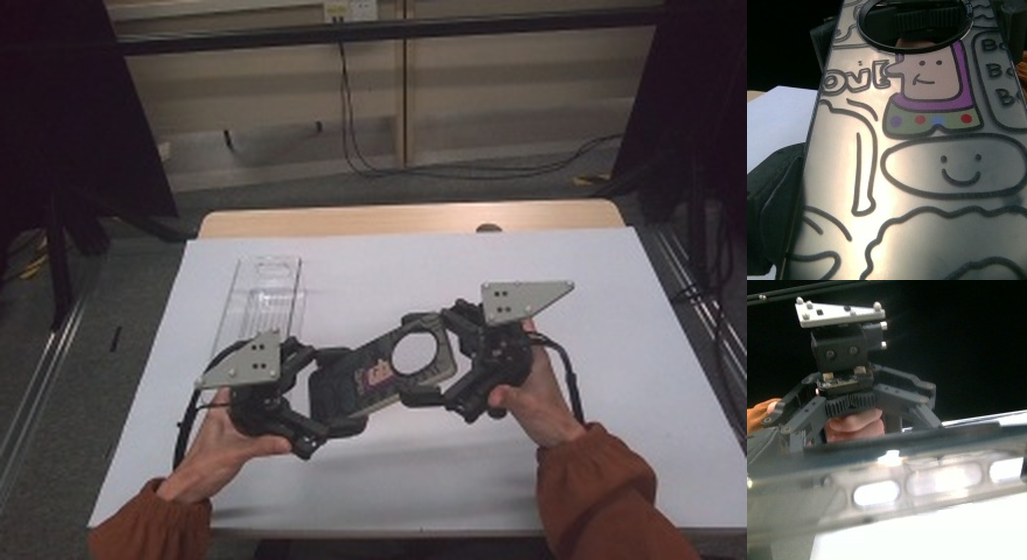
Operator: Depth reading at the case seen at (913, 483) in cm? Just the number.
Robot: 6.5
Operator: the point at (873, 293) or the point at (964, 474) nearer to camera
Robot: point at (964, 474)
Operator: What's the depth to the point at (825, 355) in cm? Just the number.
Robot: 20.5
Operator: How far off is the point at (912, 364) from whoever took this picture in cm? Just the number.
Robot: 116.0
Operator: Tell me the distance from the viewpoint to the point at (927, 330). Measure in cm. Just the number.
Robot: 110.7
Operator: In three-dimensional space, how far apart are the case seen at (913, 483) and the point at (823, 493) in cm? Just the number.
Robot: 2.2
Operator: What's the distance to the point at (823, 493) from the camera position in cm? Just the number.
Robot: 6.0
